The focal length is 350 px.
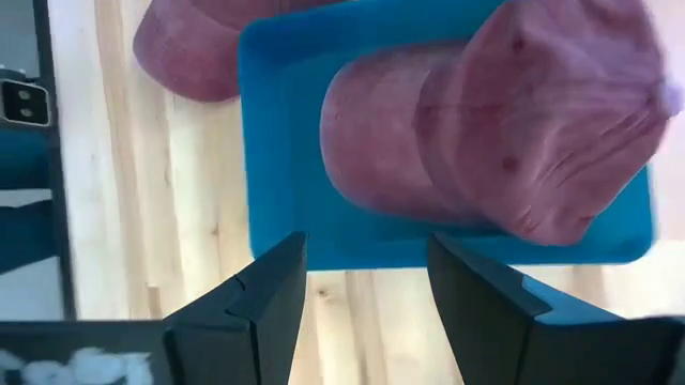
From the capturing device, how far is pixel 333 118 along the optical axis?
0.951ft

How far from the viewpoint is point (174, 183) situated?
348mm

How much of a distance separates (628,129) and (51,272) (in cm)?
52.6

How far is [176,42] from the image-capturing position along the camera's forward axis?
30.1 centimetres

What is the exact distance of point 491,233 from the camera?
10.67 inches

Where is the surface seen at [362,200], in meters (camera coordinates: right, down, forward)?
(0.018, 0.007, 0.297)

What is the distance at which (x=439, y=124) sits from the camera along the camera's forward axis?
0.23 metres

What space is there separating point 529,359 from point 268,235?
0.24 m

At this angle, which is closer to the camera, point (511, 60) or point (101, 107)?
point (511, 60)

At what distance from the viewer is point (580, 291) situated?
26.4 centimetres

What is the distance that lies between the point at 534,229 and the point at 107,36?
44.0cm

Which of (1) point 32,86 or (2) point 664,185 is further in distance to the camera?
(1) point 32,86

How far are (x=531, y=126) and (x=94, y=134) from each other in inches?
16.16

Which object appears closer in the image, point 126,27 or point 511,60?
point 511,60

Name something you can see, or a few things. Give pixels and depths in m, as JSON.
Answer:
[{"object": "blue bin", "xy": [277, 214], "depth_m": 0.296}]

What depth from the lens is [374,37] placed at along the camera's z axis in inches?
11.19

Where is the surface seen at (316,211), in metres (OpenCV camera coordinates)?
(-0.022, 0.017, 0.313)

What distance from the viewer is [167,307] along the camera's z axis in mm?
350
